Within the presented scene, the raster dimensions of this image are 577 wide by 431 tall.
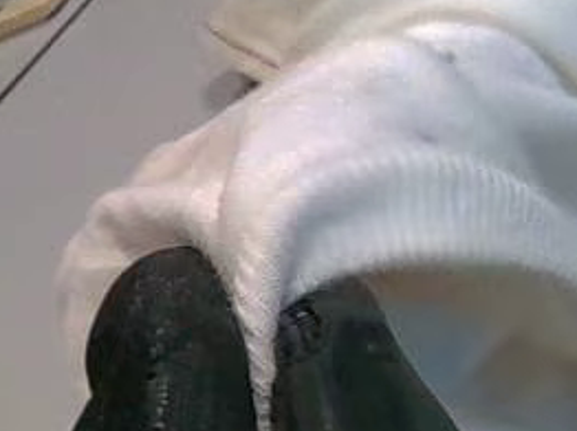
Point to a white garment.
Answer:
(512,179)

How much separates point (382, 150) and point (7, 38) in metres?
0.816

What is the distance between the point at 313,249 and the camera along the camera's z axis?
81 millimetres

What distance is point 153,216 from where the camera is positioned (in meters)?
0.095

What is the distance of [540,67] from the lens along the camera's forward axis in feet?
0.492

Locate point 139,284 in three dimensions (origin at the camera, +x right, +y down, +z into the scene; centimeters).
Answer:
(-1.3, 0.6, 7.7)

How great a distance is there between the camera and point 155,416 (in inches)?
2.55

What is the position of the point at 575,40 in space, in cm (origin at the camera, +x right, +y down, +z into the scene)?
(4.7, -2.9, 15.6)

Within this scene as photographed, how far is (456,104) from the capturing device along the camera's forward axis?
0.117 meters

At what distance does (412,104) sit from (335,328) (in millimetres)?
45

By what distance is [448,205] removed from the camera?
0.293 feet

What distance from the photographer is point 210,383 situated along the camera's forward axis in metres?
0.069

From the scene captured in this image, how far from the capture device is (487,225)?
0.092m

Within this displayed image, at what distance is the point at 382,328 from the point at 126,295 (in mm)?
22

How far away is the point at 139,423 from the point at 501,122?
0.242 feet
